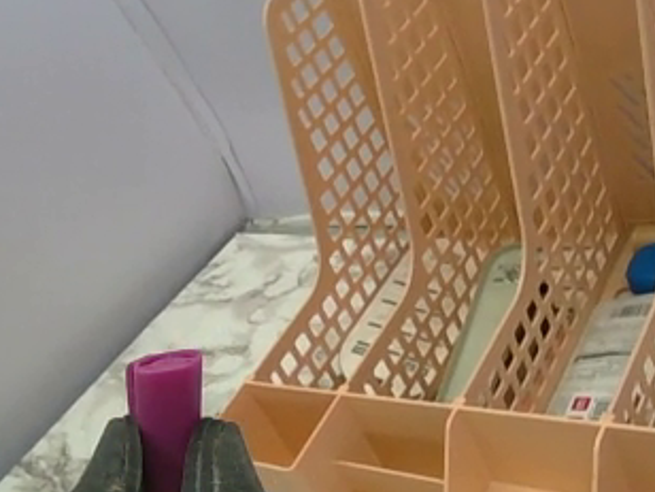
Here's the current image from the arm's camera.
(1) dist the spot at (220, 314) to the spot at (405, 303) (centimetres)? Number only.
Solution: 31.0
(2) dist the spot at (534, 109) to the spot at (643, 339) (centimetres)? Number only.
Solution: 16.0
(3) dist the spot at (607, 250) to the spot at (392, 388) (centimetres)? Number only.
Solution: 18.9
(4) Given the spot at (56, 33) and the spot at (534, 109), return the one farther from the camera.
Solution: spot at (56, 33)
